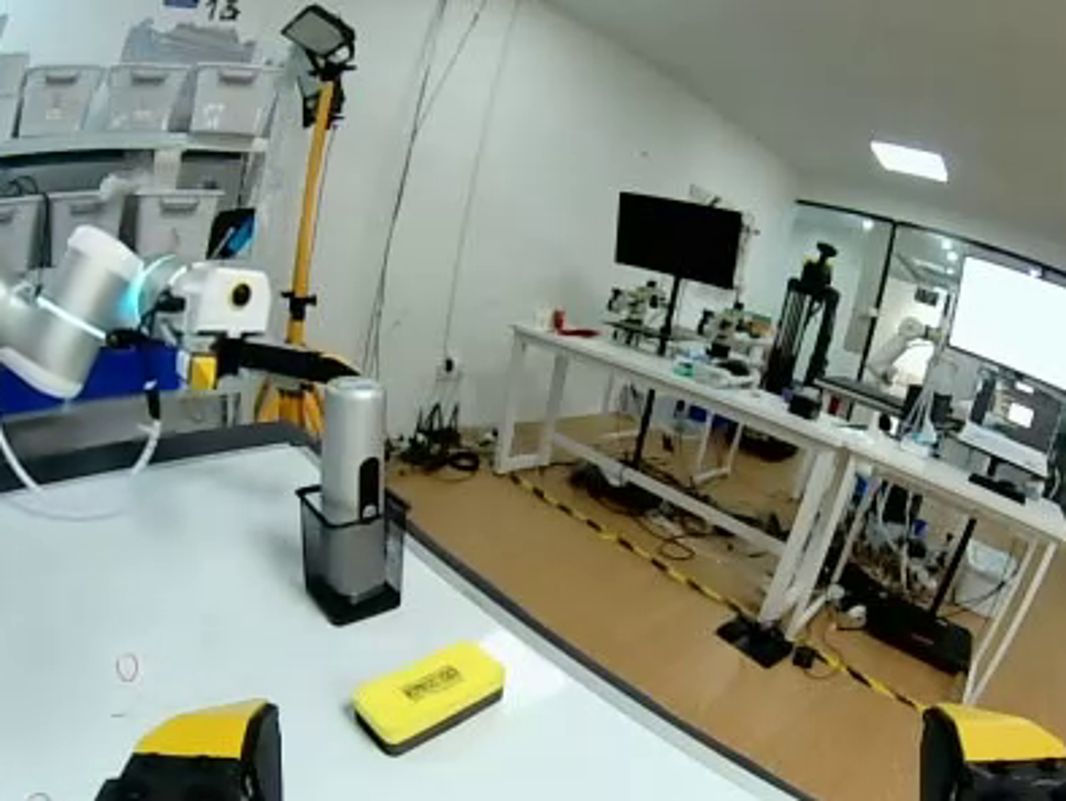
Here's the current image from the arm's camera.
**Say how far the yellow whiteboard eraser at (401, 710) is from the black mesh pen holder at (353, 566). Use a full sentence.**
The distance of the yellow whiteboard eraser at (401, 710) from the black mesh pen holder at (353, 566) is about 139 millimeters.

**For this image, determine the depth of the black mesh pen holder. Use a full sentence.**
In this image, the depth of the black mesh pen holder is roughly 425 millimeters.

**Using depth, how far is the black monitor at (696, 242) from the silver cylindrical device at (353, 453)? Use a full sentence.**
Taking depth into account, the black monitor at (696, 242) and the silver cylindrical device at (353, 453) are 2267 millimeters apart.

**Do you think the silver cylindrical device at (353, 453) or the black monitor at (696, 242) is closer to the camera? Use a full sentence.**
Between the silver cylindrical device at (353, 453) and the black monitor at (696, 242), the one more in the foreground is the silver cylindrical device.

